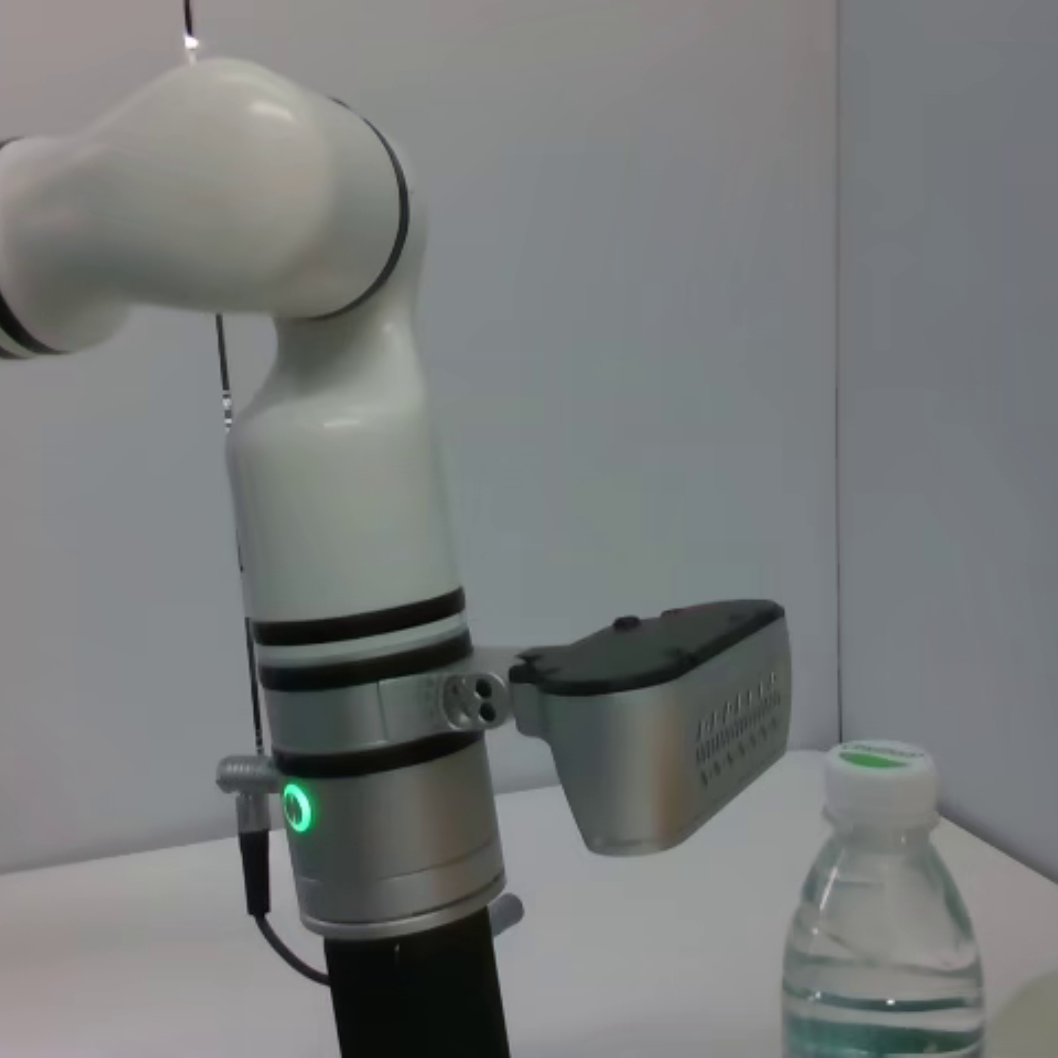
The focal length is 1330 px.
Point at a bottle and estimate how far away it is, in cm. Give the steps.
Pixel: (884, 981)
Edge pixels: (801, 899), (962, 899)
Span in the image = 962 - 801 = 161 px
True span ≈ 4.6 cm
Distance = focal length × true span / span in the image = 1330 × 4.6 / 161 = 38.0 cm
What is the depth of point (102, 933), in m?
0.706
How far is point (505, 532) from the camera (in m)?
0.856
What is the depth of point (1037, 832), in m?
0.738
